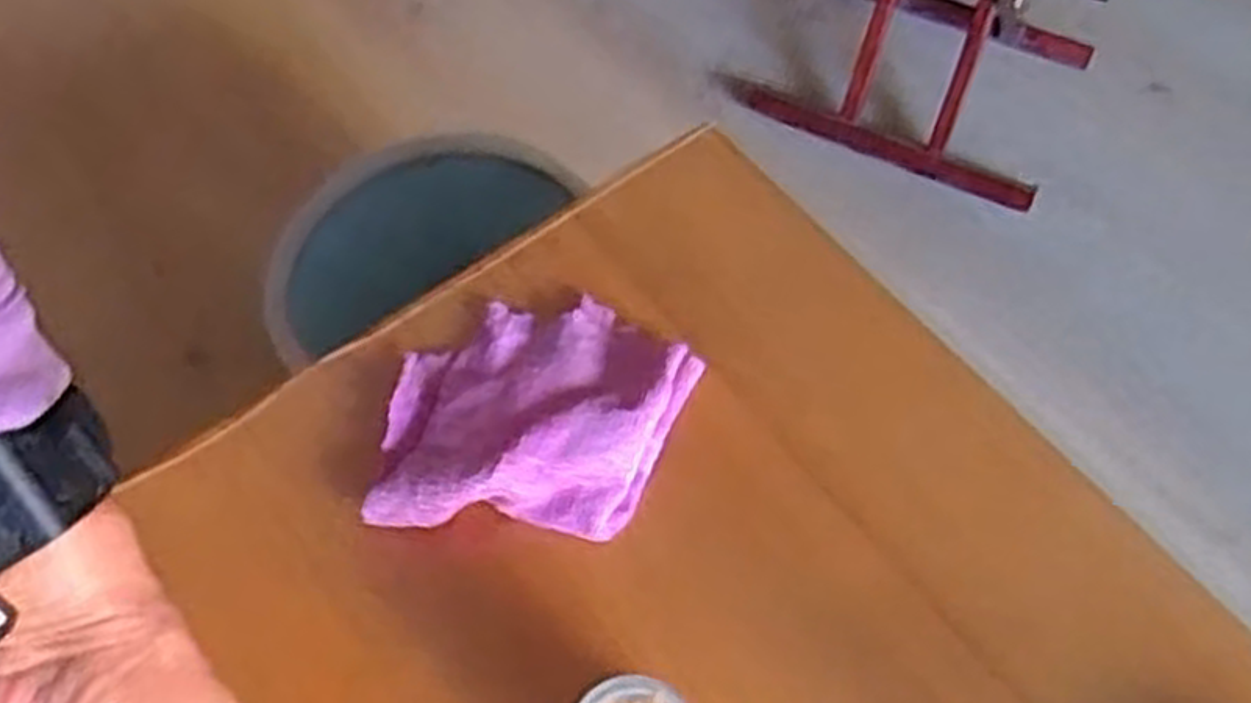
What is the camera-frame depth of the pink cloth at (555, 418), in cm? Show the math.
Opposite edges: (389, 399), (691, 397)
True span across the line of sight ≈ 14.6 cm
Span in pixels = √((691 − 389)² + (399 − 397)²) = 302 px
Focal length ≈ 1190 px
Depth = focal length × true span ÷ span in pixels = 1190 × 14.6 ÷ 302 = 57.5 cm
